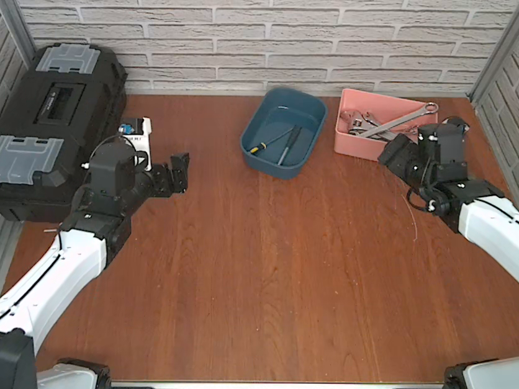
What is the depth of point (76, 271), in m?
0.542
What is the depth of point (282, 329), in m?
0.846
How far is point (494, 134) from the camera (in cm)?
120.3
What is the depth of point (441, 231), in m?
0.977
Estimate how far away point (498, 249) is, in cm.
55.7
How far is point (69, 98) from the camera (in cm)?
97.6
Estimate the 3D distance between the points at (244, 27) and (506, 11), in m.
0.623
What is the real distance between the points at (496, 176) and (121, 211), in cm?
88.6
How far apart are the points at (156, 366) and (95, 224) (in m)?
0.351
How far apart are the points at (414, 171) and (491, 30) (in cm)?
56.8
